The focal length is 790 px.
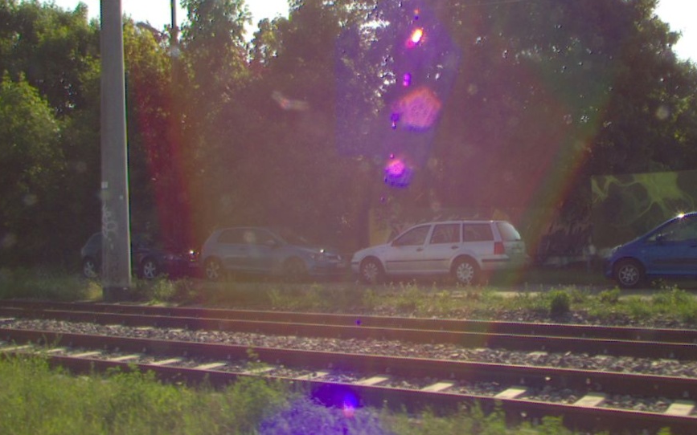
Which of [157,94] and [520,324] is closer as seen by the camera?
[520,324]

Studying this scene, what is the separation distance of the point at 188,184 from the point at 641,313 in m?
16.7

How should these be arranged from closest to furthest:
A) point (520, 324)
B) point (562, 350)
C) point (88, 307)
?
point (562, 350)
point (520, 324)
point (88, 307)

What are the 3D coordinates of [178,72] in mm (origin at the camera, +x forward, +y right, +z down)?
(25597, -5447, -4488)

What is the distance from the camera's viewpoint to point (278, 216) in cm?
2655

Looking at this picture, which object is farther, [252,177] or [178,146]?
[178,146]

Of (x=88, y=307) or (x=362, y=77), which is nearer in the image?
(x=88, y=307)

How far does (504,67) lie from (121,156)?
64.7 ft

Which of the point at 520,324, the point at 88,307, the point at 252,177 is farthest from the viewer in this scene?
the point at 252,177

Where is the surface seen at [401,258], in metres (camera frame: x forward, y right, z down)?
(18.54, 1.25, 0.94)

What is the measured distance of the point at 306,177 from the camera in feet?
77.3

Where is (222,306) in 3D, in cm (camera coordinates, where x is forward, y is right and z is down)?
(1388, -221, 150)

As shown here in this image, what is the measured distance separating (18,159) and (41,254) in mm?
3594

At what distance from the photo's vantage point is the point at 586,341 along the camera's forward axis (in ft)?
30.8

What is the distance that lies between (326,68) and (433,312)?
15023mm

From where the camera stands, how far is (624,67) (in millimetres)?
31426

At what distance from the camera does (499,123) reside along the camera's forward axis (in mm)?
31328

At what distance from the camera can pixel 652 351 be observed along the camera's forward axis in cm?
765

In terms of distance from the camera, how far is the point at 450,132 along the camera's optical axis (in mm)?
31612

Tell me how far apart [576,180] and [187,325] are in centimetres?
2394

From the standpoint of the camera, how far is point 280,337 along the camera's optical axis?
33.1 feet

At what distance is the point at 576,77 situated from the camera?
3086 cm

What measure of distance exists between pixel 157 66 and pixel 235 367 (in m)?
19.6
